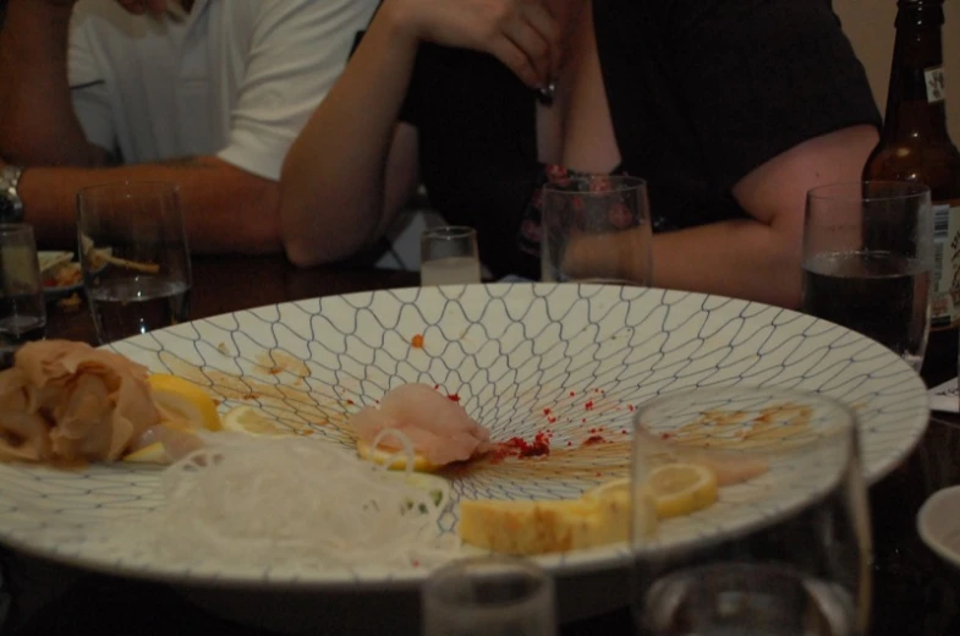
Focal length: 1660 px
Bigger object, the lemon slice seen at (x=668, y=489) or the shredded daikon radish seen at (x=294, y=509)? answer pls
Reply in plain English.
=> Of the lemon slice seen at (x=668, y=489) and the shredded daikon radish seen at (x=294, y=509), the object with the longer maximum extent is the shredded daikon radish.
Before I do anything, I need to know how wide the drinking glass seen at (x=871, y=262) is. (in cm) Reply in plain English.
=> From the image, the width of the drinking glass seen at (x=871, y=262) is estimated at 7.2 cm.
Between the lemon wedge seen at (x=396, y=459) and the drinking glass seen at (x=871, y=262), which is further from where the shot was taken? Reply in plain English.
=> Seen from the camera, of the drinking glass seen at (x=871, y=262) and the lemon wedge seen at (x=396, y=459) the further one is the drinking glass.
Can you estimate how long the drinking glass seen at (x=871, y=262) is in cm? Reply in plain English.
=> Measured end to end, the drinking glass seen at (x=871, y=262) is approximately 10.8 cm.
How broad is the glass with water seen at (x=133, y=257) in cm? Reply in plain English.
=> From the image, the width of the glass with water seen at (x=133, y=257) is estimated at 6.8 cm.
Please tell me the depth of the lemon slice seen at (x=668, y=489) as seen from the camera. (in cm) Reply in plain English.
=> The lemon slice seen at (x=668, y=489) sits 58.0 cm from the camera.
